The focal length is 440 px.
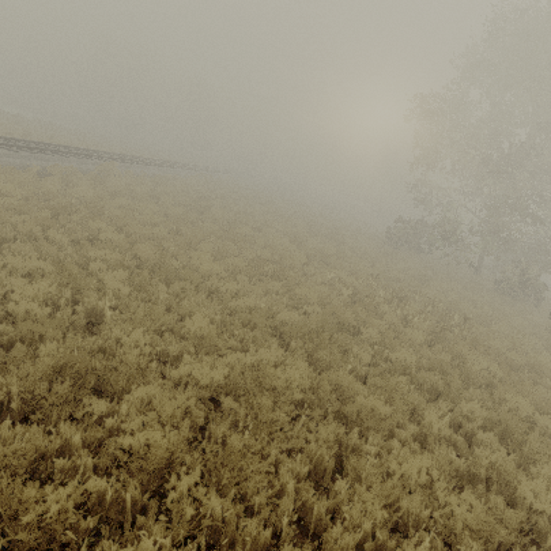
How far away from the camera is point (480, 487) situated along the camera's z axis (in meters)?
5.98

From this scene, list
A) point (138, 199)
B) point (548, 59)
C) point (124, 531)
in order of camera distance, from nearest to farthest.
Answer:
point (124, 531)
point (138, 199)
point (548, 59)

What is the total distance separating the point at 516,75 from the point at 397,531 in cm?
2731

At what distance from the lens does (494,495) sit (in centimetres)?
560

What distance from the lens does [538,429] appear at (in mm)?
7925

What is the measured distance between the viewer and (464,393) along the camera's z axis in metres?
8.32

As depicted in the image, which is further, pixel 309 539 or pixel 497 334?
pixel 497 334

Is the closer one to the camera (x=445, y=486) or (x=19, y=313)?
(x=445, y=486)

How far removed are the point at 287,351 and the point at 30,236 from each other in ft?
21.0

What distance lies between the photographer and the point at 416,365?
9.24m

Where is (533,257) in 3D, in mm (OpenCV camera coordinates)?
(16425, -1108, 25720)

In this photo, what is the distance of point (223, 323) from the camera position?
903 centimetres

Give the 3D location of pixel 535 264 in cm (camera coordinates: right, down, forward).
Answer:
(1482, -61, 2311)

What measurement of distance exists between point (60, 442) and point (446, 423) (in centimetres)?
556

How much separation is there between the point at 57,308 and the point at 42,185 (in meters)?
8.97

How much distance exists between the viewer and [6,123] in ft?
102

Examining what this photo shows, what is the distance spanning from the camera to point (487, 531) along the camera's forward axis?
512 cm

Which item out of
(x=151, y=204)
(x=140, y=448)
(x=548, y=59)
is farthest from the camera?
(x=548, y=59)

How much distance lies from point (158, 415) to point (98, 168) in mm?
19133

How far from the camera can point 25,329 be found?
6333 millimetres

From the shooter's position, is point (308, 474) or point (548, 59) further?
point (548, 59)
